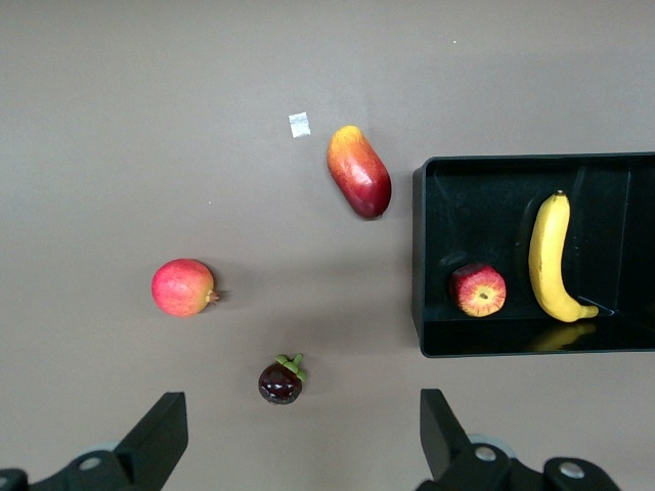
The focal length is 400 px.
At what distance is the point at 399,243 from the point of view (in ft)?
1.834

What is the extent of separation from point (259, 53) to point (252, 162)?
13.9cm

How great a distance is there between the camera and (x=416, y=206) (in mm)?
532

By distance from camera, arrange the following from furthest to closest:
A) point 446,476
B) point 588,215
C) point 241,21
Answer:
point 588,215 → point 241,21 → point 446,476

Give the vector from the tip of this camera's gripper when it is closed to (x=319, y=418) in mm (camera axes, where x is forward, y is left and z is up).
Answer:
(439, 6, -196)

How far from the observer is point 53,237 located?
1.816ft

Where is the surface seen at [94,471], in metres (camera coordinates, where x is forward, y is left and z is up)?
(0.100, 0.060, -0.056)

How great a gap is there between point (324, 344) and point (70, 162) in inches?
17.12

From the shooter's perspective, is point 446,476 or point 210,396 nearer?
point 446,476

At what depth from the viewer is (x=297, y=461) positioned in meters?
0.616

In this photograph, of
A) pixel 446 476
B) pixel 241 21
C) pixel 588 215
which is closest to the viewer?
pixel 446 476

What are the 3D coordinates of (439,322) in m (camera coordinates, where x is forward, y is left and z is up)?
(0.575, -0.158, -0.106)

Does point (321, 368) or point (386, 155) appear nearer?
point (386, 155)

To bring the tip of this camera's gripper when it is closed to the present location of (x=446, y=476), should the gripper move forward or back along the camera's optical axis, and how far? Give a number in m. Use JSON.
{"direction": "back", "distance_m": 0.070}

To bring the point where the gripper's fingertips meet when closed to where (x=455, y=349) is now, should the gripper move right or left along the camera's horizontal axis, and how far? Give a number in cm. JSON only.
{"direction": "right", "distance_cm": 16.7}

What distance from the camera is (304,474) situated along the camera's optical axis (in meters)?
0.620

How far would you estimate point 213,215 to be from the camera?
0.549 m

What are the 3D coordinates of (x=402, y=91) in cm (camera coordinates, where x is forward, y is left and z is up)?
(52.3, -9.5, 21.0)

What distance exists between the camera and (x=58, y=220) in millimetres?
549

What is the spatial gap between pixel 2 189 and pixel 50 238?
8.9 cm

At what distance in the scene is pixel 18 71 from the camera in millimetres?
515

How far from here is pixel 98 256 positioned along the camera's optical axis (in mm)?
559

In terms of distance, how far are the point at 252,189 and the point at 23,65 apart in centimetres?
33.5

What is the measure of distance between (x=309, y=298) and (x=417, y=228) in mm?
180

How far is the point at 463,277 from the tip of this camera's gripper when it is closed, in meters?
0.400

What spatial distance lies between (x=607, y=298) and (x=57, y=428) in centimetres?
85.0

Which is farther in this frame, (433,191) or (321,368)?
(321,368)
